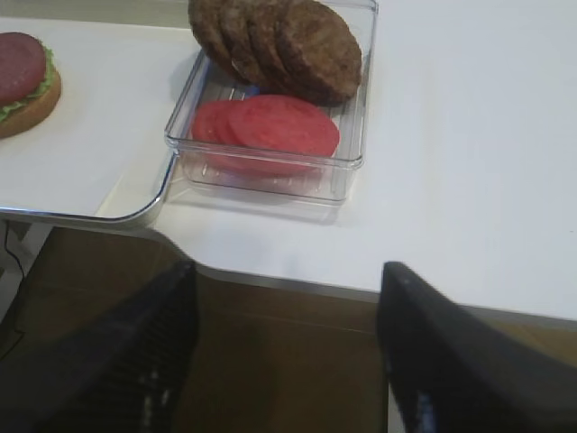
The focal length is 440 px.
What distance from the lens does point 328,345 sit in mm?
998

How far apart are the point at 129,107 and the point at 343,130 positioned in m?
0.181

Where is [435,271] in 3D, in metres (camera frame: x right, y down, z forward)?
(0.094, 0.045, 0.288)

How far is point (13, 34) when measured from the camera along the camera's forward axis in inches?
14.67

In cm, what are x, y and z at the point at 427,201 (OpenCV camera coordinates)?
(9.9, -0.1, 32.0)

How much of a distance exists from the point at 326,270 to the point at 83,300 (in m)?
0.942

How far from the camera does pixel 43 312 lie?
1039mm

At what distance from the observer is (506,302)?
276mm

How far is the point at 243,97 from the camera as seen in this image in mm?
364

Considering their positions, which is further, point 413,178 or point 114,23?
point 114,23

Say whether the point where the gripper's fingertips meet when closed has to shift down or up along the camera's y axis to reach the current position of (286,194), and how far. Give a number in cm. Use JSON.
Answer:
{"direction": "up", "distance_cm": 3.1}

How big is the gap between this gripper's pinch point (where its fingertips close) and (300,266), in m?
0.168

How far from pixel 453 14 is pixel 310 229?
0.301 meters

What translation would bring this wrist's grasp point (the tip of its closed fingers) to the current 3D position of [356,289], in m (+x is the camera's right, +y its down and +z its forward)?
(0.042, 0.030, 0.158)

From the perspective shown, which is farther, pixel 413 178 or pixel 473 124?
pixel 473 124

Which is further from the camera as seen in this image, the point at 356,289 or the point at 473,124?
the point at 473,124

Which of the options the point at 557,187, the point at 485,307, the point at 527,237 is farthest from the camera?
the point at 557,187

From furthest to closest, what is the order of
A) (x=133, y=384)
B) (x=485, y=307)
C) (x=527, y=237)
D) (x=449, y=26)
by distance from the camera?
(x=449, y=26)
(x=527, y=237)
(x=485, y=307)
(x=133, y=384)

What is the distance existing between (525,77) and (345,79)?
0.171m

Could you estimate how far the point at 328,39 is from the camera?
36.7cm

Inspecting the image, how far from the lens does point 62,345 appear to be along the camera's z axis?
7.5cm

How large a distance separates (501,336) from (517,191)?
280mm

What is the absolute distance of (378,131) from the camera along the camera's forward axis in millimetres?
360

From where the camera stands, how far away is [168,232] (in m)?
0.303

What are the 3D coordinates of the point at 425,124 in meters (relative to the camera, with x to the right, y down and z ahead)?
(0.111, -0.065, 0.365)

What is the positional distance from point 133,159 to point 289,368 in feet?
2.479

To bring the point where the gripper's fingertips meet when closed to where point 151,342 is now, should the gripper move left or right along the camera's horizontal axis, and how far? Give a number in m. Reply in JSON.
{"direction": "left", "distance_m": 0.027}
